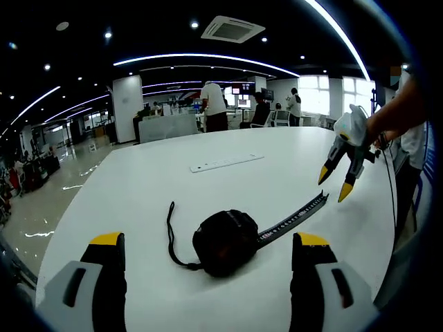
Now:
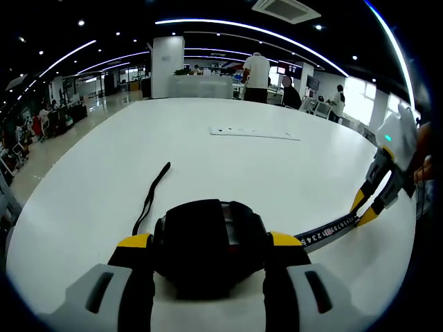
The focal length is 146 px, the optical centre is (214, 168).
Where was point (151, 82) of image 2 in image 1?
[115, 126]
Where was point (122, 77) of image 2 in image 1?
[86, 124]
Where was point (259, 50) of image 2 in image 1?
[212, 75]
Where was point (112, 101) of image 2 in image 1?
[80, 149]
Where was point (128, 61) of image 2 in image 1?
[90, 106]
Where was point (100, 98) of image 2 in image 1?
[68, 147]
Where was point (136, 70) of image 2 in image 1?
[99, 114]
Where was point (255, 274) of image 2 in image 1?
[258, 252]
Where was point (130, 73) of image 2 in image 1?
[93, 119]
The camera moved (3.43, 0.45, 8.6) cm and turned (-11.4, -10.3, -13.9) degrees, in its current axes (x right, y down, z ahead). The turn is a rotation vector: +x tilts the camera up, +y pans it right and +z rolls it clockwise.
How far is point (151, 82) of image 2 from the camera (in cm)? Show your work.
Same point in image 1: (115, 126)
Lens distortion: too large to triangulate
Depth ≈ 434.0 cm
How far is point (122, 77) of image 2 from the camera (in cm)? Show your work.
Same point in image 1: (86, 124)
Lens distortion: too large to triangulate
Depth ≈ 412.2 cm
